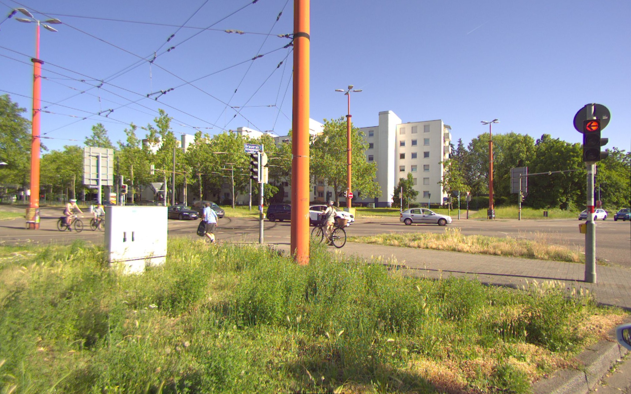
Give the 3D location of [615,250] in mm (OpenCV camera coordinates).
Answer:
(9822, 1604, 10675)

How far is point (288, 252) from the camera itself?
7580 millimetres

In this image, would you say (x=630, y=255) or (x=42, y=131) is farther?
(x=42, y=131)

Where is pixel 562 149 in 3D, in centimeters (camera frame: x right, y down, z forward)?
(4451, -875, 5900)

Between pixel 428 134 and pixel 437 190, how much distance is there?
1196 cm

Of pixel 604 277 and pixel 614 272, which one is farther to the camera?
pixel 614 272

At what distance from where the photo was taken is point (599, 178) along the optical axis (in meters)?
57.8

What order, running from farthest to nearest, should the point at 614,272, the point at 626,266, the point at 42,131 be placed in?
the point at 42,131
the point at 626,266
the point at 614,272

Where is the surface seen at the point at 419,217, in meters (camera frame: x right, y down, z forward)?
(8.20, 1.38, 26.06)

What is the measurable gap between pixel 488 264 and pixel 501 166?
257 ft

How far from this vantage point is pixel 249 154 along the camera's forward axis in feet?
41.6

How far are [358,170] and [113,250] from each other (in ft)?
179

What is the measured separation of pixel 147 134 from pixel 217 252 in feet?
140

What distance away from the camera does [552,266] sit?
25.6 feet

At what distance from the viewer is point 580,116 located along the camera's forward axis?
6821mm

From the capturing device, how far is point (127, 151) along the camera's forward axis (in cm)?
5075

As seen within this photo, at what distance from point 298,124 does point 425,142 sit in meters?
68.4

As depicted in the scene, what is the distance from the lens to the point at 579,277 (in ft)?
22.0

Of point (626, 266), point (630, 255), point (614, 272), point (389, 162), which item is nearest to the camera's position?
point (614, 272)

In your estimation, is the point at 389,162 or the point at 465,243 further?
the point at 389,162

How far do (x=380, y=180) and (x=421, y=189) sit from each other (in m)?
9.39

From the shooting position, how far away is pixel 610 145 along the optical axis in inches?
2742

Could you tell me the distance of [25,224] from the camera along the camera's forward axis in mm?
21152
